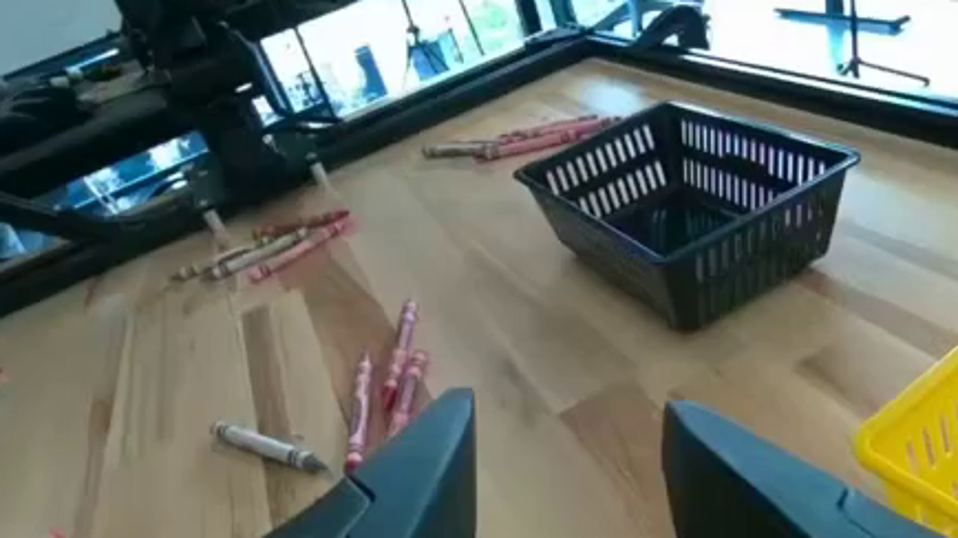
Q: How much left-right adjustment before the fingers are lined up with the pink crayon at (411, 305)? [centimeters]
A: 7.8 cm to the left, roughly.
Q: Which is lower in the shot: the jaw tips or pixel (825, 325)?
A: In the shot, the jaw tips appear lower than pixel (825, 325).
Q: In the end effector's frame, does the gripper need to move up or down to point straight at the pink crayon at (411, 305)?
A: Shift down.
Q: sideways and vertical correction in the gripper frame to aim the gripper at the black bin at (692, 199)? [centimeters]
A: Go 9.1 cm to the right and 3.8 cm down.
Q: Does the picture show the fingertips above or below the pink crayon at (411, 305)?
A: In the picture, the fingertips are below the pink crayon at (411, 305).
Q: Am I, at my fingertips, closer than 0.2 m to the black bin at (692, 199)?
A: No
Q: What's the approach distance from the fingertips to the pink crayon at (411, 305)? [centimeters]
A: 30.9 cm along the approach axis.
